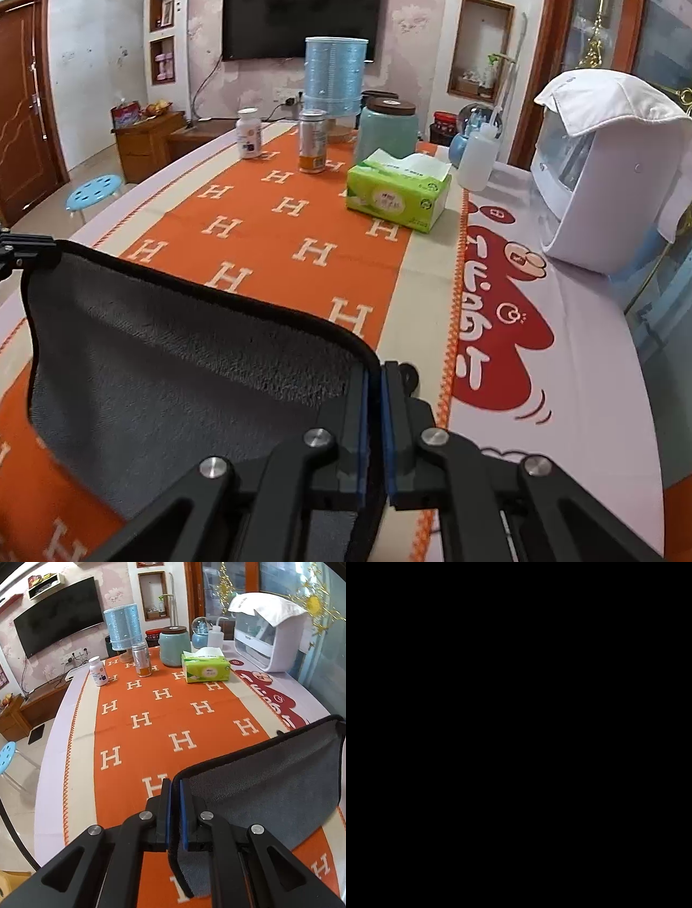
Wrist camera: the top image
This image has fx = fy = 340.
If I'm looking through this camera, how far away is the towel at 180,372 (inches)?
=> 6.1 inches
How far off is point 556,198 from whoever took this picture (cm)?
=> 39.4 centimetres
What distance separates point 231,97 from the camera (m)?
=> 2.099 metres
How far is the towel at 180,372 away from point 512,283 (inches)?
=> 15.2 inches
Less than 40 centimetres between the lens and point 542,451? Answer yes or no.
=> yes
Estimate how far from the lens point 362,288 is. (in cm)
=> 37.3 centimetres
